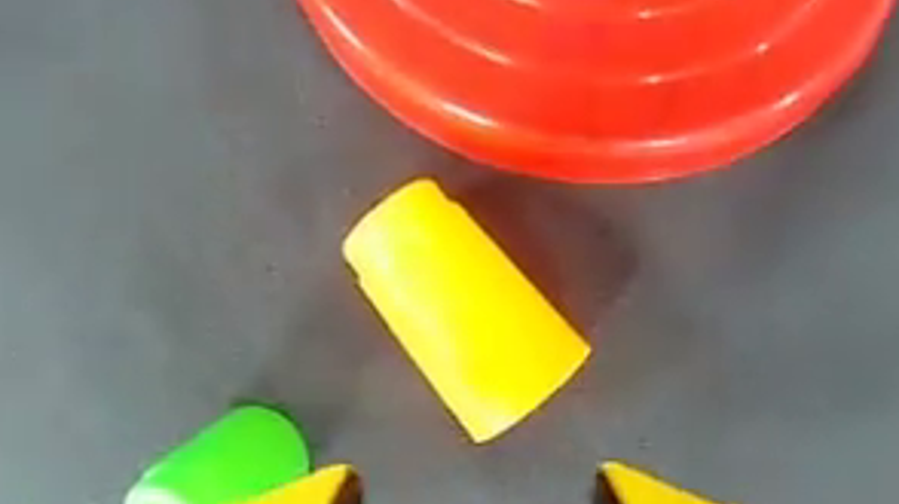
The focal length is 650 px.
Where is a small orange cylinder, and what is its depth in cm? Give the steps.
Position in the image: (463, 310)
Opposite edges: (377, 209), (539, 403)
Apparent size = √((539 - 377)² + (403 - 209)²) = 253 px
Real size ≈ 5.3 cm
Distance = focal length · real size / apparent size = 650 · 5.3 / 253 = 13.6 cm
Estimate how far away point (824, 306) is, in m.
0.151
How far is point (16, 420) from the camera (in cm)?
17.4
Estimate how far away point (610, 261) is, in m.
0.156
